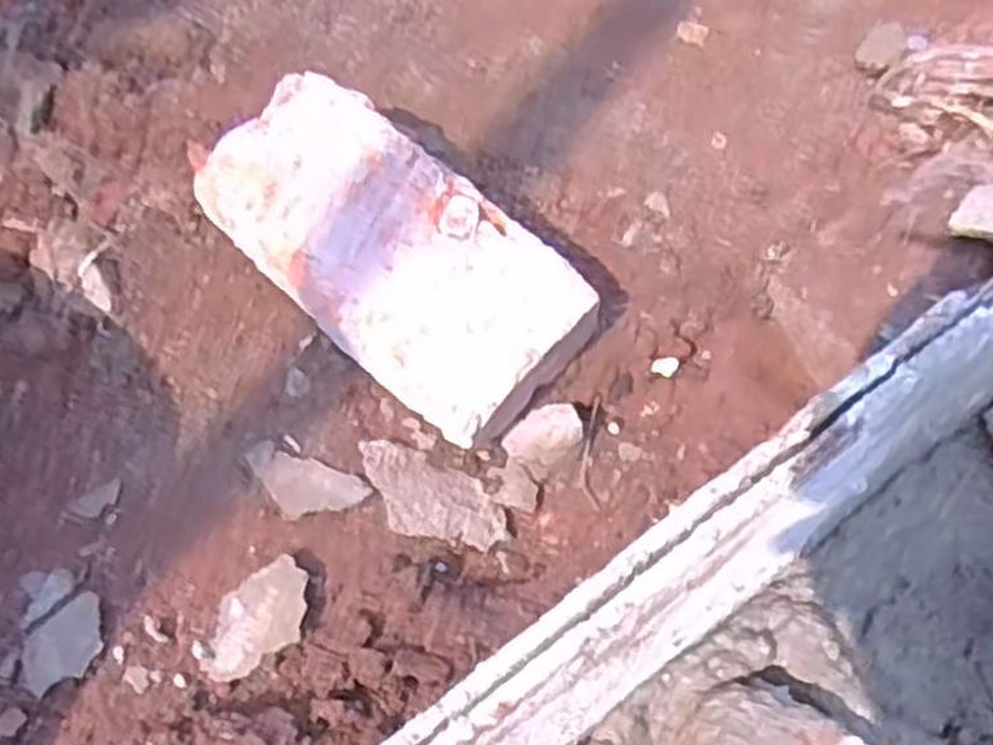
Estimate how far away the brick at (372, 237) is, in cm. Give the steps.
Opposite edges: (251, 118), (543, 386)
True span ≈ 17.3 cm
Apparent span = √((543 - 251)² + (386 - 118)²) = 396 px
Focal length ≈ 990 px
Distance = focal length · true span / apparent span = 990 · 17.3 / 396 = 43.2 cm
